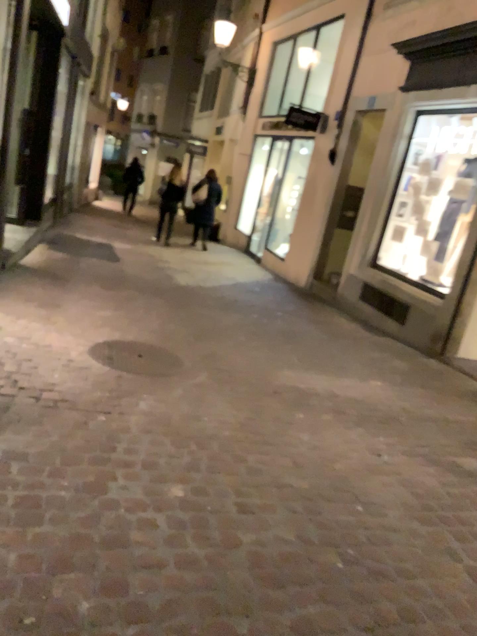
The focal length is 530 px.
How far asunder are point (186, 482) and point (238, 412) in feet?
2.94

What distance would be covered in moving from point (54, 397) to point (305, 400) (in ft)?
5.31

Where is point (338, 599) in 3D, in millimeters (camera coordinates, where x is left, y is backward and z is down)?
(-333, -1769, 955)

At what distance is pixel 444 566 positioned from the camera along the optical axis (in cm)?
207

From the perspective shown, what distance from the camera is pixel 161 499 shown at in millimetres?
2096

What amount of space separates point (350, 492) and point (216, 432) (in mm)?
739

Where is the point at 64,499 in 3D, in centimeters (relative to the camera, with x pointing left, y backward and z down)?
(64, -197, 69)

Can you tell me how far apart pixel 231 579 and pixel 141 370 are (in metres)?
1.85

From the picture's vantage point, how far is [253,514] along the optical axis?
83.7 inches

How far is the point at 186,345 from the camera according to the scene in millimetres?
4160

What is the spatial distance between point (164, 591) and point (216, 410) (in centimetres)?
147

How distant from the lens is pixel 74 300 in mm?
4633

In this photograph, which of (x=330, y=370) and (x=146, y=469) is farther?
(x=330, y=370)

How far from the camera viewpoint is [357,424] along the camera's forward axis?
3309 millimetres

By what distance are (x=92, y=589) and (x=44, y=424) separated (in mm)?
1023

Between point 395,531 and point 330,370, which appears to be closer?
point 395,531

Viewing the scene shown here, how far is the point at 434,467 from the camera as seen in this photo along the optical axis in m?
2.92

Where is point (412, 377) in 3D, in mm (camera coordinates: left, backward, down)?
(-1481, -4516, 564)

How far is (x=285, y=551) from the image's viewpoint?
194 centimetres

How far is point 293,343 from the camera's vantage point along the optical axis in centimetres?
491
